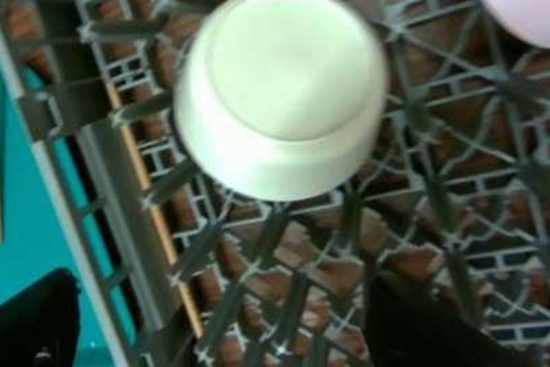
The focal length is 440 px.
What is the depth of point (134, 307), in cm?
39.5
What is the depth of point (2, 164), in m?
0.413
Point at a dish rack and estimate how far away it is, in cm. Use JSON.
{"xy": [500, 202], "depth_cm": 26.9}
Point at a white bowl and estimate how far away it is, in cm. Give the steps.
Location: (284, 79)
Edge pixels: (187, 61), (377, 124)
Size in the image = √((377 − 187)² + (124 − 61)²) = 200 px
Real size ≈ 9.7 cm
Distance = focal length × real size ÷ size in the image = 440 × 9.7 ÷ 200 = 21.3 cm
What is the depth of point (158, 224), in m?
0.346
